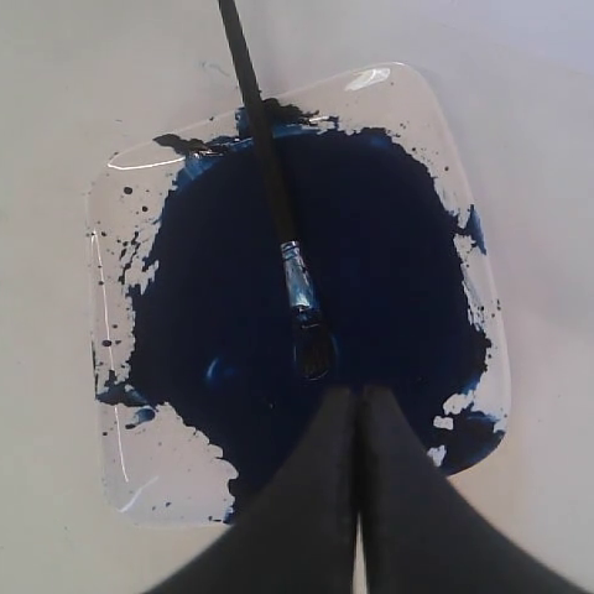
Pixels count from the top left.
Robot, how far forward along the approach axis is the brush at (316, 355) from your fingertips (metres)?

That'd be 0.196 metres.

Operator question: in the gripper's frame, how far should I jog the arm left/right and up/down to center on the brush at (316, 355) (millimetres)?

The gripper should go 20 millimetres to the left and 89 millimetres down.

